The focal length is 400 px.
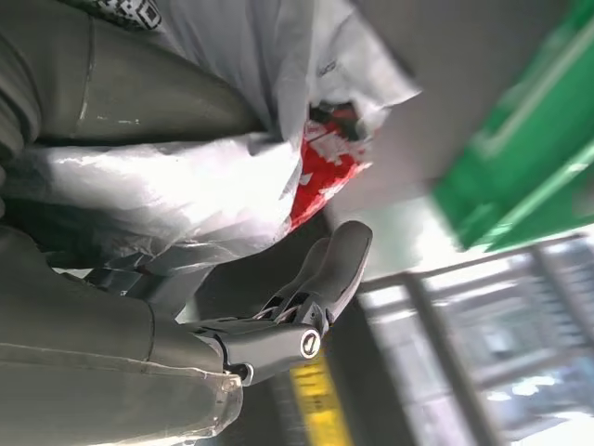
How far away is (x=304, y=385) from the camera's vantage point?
279 millimetres

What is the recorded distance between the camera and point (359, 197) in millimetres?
406

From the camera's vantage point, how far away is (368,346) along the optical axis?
0.30m

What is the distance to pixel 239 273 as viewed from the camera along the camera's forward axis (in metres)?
0.31

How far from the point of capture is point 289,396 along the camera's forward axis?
274 mm

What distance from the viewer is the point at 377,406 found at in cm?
27.9

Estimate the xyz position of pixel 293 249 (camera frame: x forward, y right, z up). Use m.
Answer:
(0.329, -0.003, -0.022)

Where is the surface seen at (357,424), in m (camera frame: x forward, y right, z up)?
(0.270, 0.041, -0.137)

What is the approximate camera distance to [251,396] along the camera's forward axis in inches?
10.59

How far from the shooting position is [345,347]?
295mm

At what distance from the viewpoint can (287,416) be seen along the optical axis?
26.7 cm
